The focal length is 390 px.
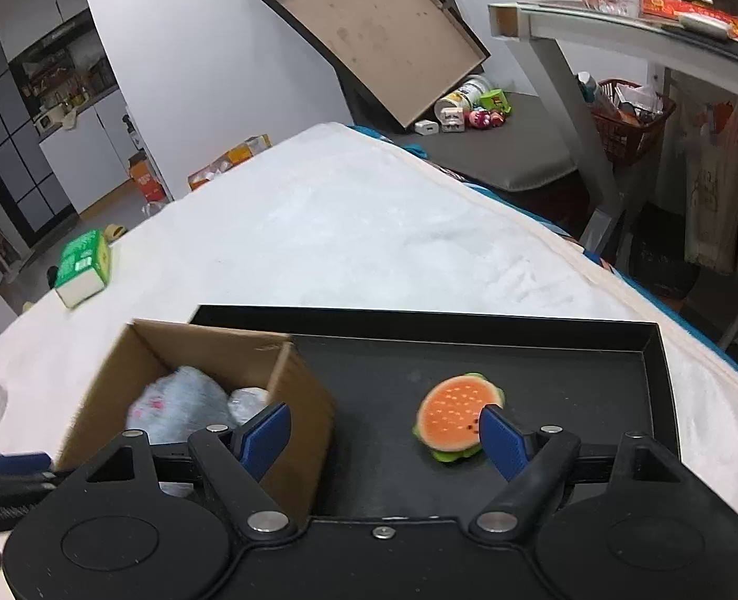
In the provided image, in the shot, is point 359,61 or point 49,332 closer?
point 49,332

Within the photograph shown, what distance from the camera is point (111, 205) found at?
2.258m

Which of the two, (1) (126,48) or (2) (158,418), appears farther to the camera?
(1) (126,48)

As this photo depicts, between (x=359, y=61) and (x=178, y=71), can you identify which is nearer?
(x=359, y=61)

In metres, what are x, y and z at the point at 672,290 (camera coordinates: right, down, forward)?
(0.535, -0.023, 0.536)

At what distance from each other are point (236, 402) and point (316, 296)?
15.9cm

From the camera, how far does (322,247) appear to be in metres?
0.447

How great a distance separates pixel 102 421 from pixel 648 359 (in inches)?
16.45

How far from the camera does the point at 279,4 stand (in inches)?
22.44

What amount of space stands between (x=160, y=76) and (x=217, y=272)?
1.284 metres

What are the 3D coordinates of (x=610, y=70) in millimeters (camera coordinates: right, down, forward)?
(481, -473, 573)

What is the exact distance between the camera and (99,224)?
208.3 centimetres

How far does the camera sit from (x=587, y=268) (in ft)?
1.061

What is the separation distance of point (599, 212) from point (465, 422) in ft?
1.909

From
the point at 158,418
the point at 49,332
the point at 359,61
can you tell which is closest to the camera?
the point at 158,418

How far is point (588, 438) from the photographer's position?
0.225m

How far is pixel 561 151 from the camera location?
1.801 ft

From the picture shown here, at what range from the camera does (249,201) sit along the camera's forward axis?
595 mm

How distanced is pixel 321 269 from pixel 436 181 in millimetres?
193

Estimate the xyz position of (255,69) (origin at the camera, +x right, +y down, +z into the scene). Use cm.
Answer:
(-47.9, -96.1, 137.2)

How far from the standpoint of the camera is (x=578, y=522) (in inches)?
1.94

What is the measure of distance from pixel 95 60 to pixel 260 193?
2.746 metres

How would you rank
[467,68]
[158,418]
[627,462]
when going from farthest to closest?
[467,68]
[158,418]
[627,462]
